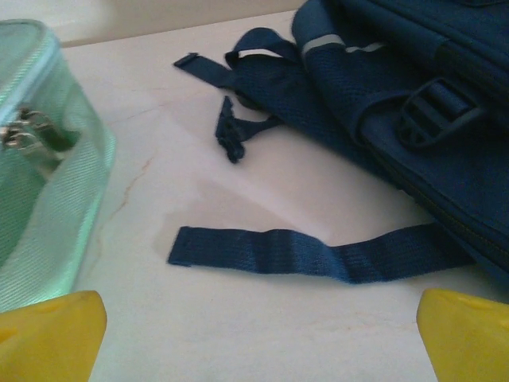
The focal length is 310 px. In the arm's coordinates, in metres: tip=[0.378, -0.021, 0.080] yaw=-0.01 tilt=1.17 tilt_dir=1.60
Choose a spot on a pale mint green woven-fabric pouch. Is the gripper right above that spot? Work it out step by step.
Pale mint green woven-fabric pouch: pixel (48, 211)
Spot straight below the gripper: (275, 360)
Gap right in the picture ≈ -0.108 m
Gap up in the picture ≈ 0.059 m
Picture right, in the arm's axes = (cos(yaw), sin(yaw)) = (cos(-0.01), sin(-0.01)) = (1.000, -0.010)
Picture up, in the arm's axes = (-sin(yaw), cos(yaw)) = (0.010, 1.000)
Move = gap right · picture right + gap up · picture up = -0.108 · (1.000, -0.010) + 0.059 · (0.010, 1.000) = (-0.107, 0.060) m
Goal = tip + move = (0.378, -0.021) + (-0.107, 0.060) = (0.271, 0.039) m
Length of the move = √((-0.107)² + 0.060²) = 0.123 m
Lined up (within 0.02 m)? 0.123 ≥ 0.02, so no
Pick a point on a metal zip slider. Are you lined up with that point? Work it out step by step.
Metal zip slider: pixel (30, 134)
Spot straight below the gripper: (275, 360)
Gap right in the picture ≈ -0.117 m
Gap up in the picture ≈ 0.091 m
Picture right, in the arm's axes = (cos(yaw), sin(yaw)) = (cos(-0.01), sin(-0.01)) = (1.000, -0.010)
Picture up, in the arm's axes = (-sin(yaw), cos(yaw)) = (0.010, 1.000)
Move = gap right · picture right + gap up · picture up = -0.117 · (1.000, -0.010) + 0.091 · (0.010, 1.000) = (-0.116, 0.092) m
Goal = tip + move = (0.378, -0.021) + (-0.116, 0.092) = (0.262, 0.071) m
Length of the move = √((-0.116)² + 0.092²) = 0.148 m
Lined up (within 0.02 m)? 0.148 ≥ 0.02, so no
